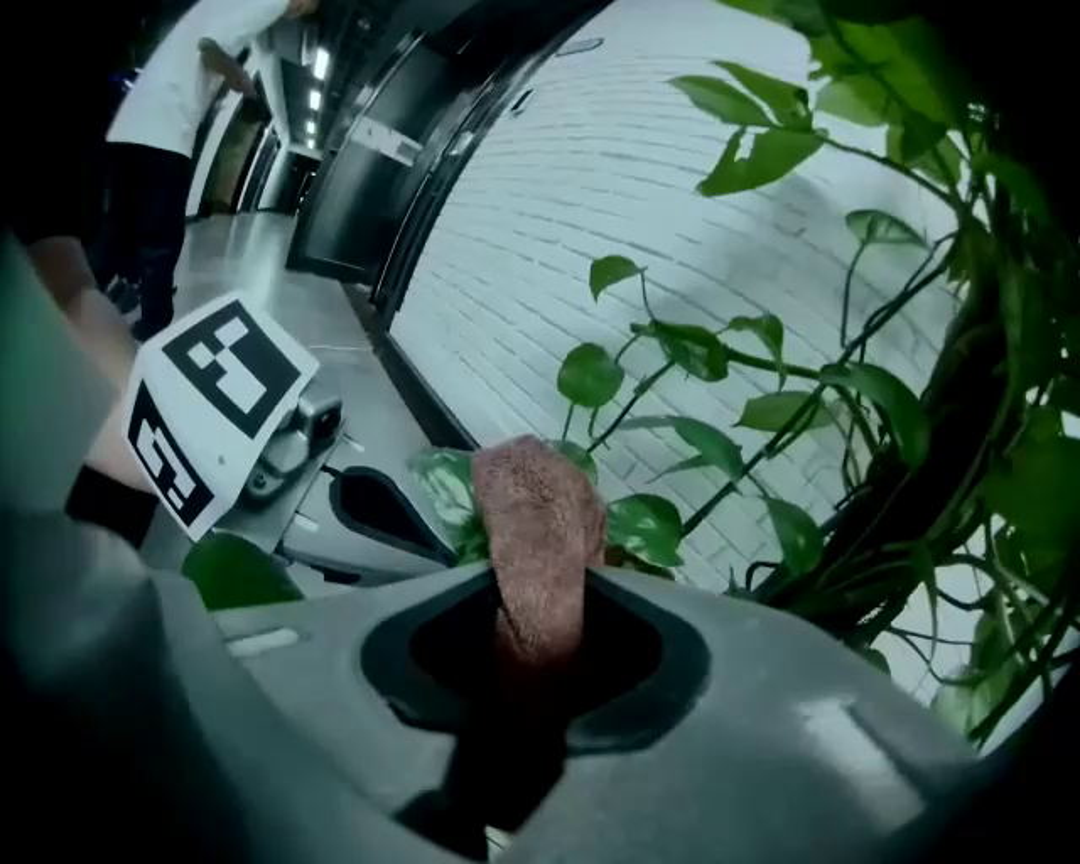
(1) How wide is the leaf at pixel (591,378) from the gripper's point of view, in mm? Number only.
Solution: 44
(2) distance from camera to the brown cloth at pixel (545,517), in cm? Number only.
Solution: 8.8
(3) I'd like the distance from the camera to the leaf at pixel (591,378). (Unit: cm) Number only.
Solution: 17.5
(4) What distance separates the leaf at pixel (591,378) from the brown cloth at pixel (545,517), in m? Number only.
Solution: 0.115
